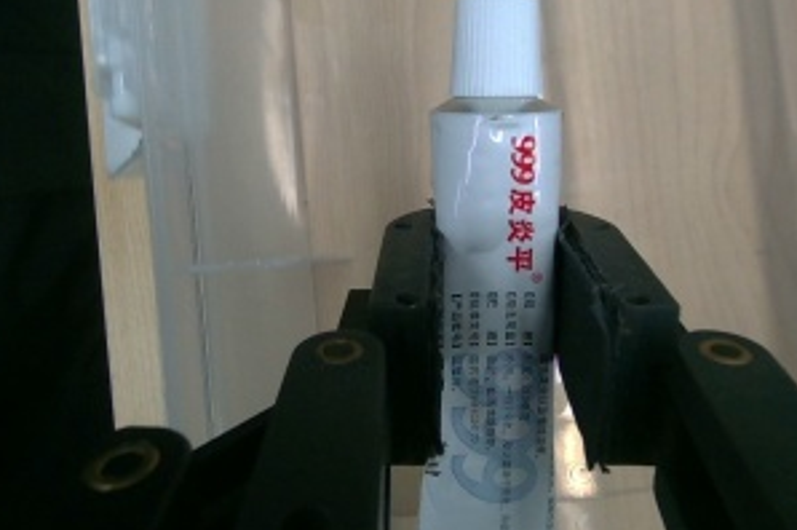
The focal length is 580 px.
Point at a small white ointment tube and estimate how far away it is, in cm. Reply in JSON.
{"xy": [496, 127], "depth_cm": 9.1}
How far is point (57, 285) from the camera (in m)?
0.217
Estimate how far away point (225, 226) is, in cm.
21.5
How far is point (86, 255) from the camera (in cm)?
21.8
